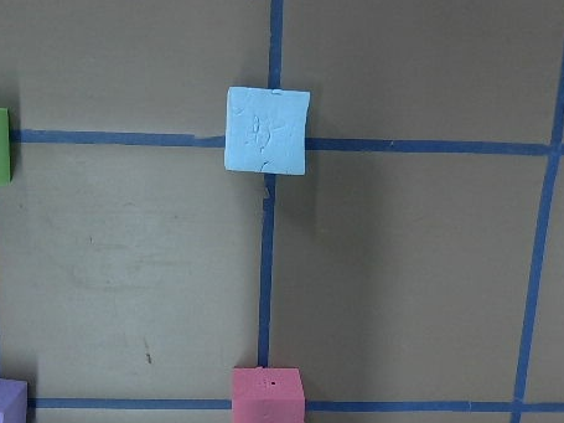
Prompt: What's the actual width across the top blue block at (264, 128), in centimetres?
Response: 5.7

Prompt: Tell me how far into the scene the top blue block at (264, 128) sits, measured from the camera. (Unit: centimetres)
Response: 41.7

